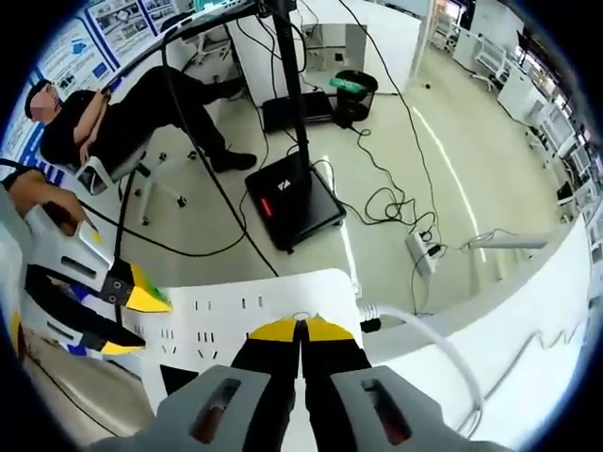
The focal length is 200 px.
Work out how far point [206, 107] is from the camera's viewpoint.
1399 millimetres

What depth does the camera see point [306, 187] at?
933 millimetres

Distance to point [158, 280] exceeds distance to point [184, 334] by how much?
834 millimetres

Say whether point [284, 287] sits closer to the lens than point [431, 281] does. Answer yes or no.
yes

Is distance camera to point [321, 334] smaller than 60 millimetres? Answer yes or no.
no

